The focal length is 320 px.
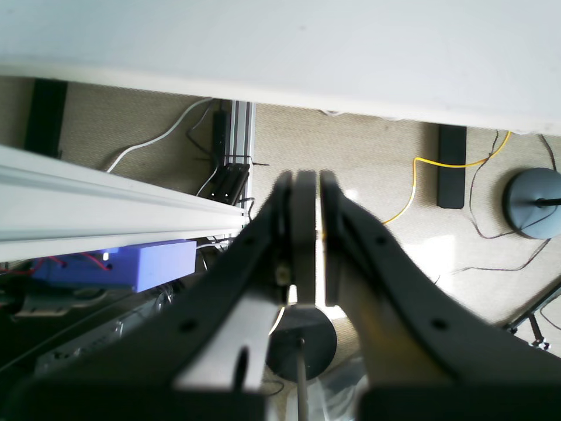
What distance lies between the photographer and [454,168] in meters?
0.924

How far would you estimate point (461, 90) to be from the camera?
0.590 feet

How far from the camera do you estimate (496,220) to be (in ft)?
3.031

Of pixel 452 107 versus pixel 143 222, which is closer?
pixel 452 107

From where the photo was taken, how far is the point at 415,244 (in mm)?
932

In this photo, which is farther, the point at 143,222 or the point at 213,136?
the point at 213,136

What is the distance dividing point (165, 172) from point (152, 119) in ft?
0.503

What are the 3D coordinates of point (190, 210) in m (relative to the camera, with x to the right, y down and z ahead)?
(-0.116, 0.000, 0.432)

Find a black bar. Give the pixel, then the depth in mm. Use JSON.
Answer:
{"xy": [452, 187], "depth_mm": 923}

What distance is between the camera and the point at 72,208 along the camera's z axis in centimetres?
22.4

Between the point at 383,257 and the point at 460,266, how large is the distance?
1.014m

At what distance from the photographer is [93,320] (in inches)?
24.21

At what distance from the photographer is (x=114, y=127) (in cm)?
93.7

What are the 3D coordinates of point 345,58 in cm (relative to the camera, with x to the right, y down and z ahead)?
(3.7, -8.7, 18.0)

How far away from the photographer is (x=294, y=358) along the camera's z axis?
90.4cm

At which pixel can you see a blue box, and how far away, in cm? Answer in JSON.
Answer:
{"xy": [134, 265], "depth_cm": 29.2}

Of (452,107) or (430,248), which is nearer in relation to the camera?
(452,107)

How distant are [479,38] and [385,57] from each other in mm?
64

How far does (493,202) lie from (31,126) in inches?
51.94

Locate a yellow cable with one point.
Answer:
[414,178]
